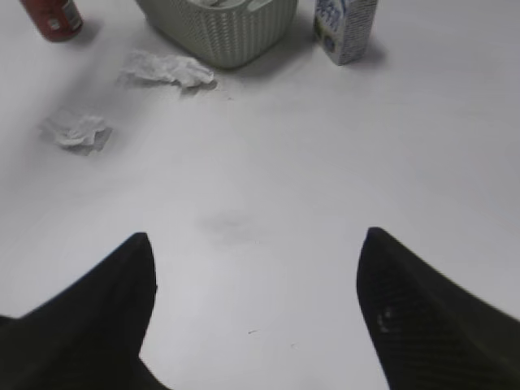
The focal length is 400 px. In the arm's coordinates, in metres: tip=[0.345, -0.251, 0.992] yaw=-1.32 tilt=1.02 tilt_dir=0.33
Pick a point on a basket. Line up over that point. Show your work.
Basket: pixel (231, 36)
Spot straight below the gripper: (291, 372)
Gap right in the image ≈ -0.040 m
Gap up in the image ≈ 0.304 m
Image right, in the arm's axes = (cos(yaw), sin(yaw)) = (cos(-1.32), sin(-1.32)) = (0.248, -0.969)
Image up, in the arm's axes = (-sin(yaw), cos(yaw)) = (0.969, 0.248)
Move = gap right × image right + gap up × image up = -0.040 × (0.248, -0.969) + 0.304 × (0.969, 0.248) = (0.285, 0.114) m
Goal = tip + move = (0.345, -0.251) + (0.285, 0.114) = (0.630, -0.137) m
Distance to move = √(0.285² + 0.114²) = 0.307 m
Already lined up (within 0.02 m)? 0.307 ≥ 0.02, so no
